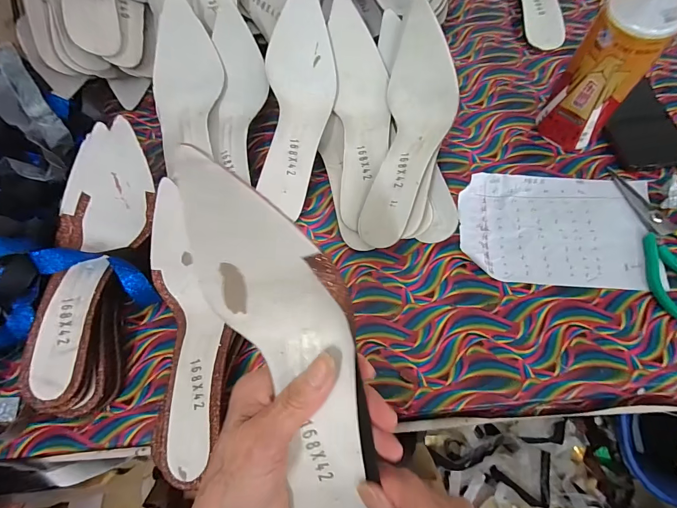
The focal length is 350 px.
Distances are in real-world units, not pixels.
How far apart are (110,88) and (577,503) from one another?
1.254 m

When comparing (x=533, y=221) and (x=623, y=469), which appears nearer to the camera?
(x=533, y=221)

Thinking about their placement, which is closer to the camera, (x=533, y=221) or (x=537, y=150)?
(x=533, y=221)

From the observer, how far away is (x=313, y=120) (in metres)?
0.416

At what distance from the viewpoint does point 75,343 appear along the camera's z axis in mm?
328

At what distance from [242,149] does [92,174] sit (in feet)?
0.492

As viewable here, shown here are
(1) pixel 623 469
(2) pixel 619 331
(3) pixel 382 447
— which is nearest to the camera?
(3) pixel 382 447

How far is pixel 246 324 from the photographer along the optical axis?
0.224 metres

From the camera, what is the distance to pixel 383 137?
0.409 metres

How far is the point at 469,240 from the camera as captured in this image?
376mm

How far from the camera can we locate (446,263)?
369mm

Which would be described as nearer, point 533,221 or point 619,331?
point 619,331

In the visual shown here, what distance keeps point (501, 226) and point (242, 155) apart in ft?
0.988

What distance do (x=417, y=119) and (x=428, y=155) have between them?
2.37 inches

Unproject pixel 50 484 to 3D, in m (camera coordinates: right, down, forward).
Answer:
(-0.324, 0.261, 0.409)

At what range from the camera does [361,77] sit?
42.1 centimetres

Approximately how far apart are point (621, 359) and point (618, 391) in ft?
0.098

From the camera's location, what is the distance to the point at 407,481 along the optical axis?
0.682 ft

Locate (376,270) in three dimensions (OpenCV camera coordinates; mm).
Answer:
(42, 18, 376)

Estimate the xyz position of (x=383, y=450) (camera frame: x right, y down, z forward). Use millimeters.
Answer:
(27, 117, 205)

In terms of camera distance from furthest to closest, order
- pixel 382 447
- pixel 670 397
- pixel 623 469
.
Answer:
pixel 623 469, pixel 670 397, pixel 382 447

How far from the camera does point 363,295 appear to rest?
0.365 meters

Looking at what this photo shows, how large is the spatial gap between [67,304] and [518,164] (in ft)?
1.627
